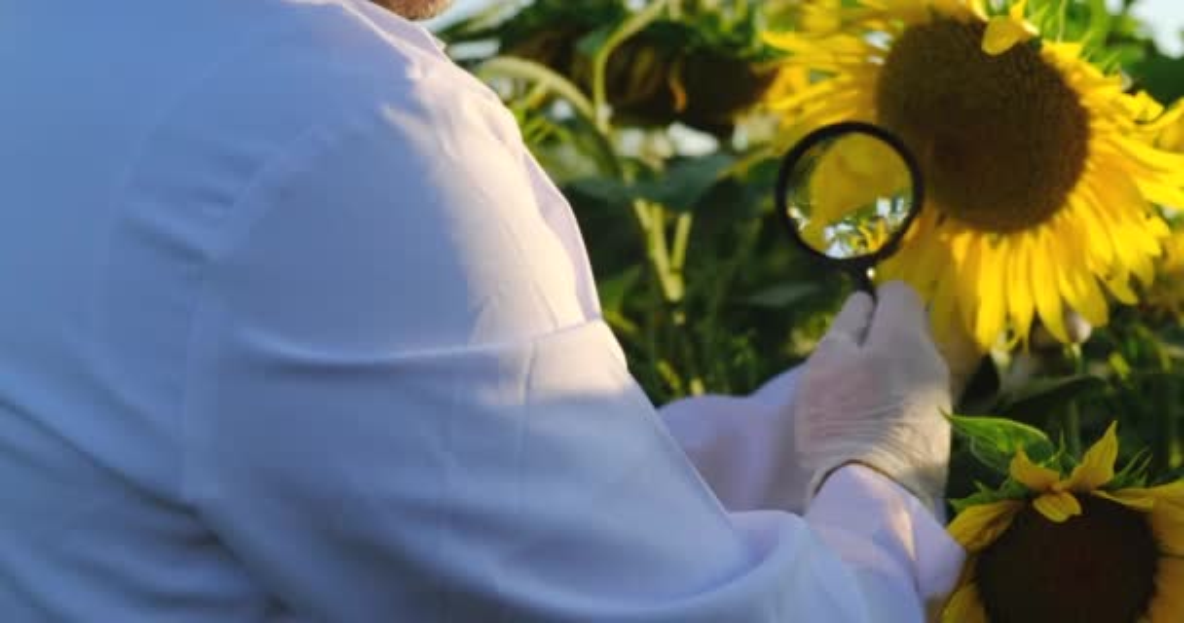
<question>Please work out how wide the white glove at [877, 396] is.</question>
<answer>10.7 cm</answer>
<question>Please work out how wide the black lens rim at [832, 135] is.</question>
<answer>8.9 cm</answer>
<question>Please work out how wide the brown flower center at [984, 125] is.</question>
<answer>14.9 cm</answer>
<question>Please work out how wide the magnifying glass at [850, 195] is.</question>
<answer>9.2 cm</answer>
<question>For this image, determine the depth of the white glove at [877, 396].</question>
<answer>191.7 cm</answer>
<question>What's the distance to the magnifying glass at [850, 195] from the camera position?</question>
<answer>203.7 cm</answer>
